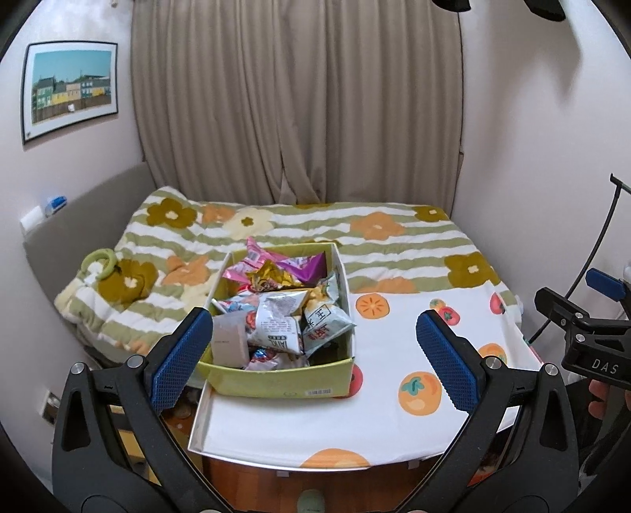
Q1. What distance is the spot at pixel (295, 134) from the camera at (m)?
A1. 1.32 m.

Q2. What distance is the spot at pixel (454, 427) from the camera at (m)?
A2. 0.27 m.

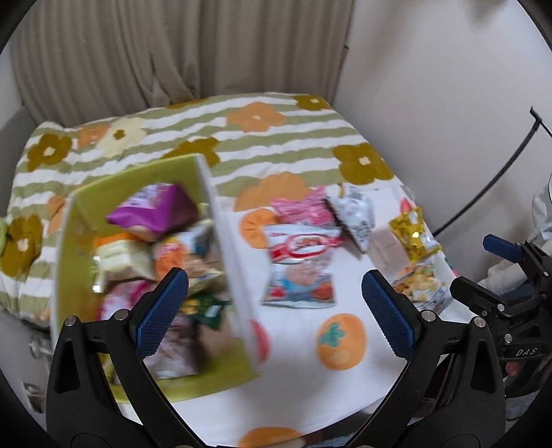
Q3. What distance is the spot at pixel (170, 230) from the camera at (m)?
A3. 0.27 m.

Q4. What distance is the spot at pixel (248, 362) from the camera at (m)?
A4. 0.16 m.

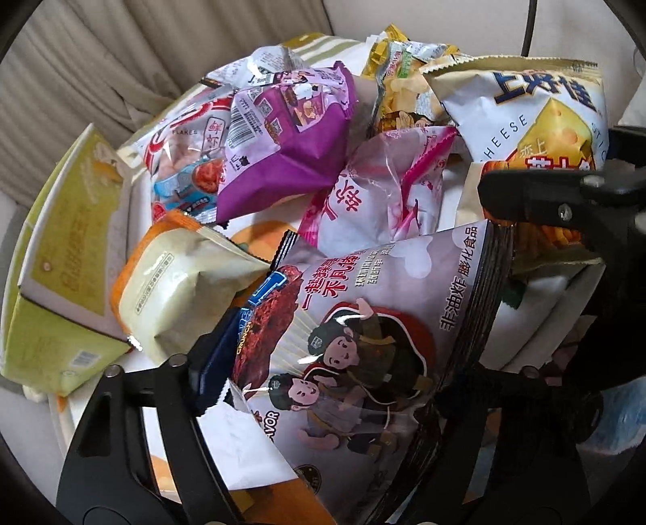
Q5. What distance is the spot at pixel (182, 386) from the camera at (m)?
A5. 0.06 m.

Q6. What distance is the spot at pixel (255, 253) from the camera at (m)?
A6. 0.18 m.

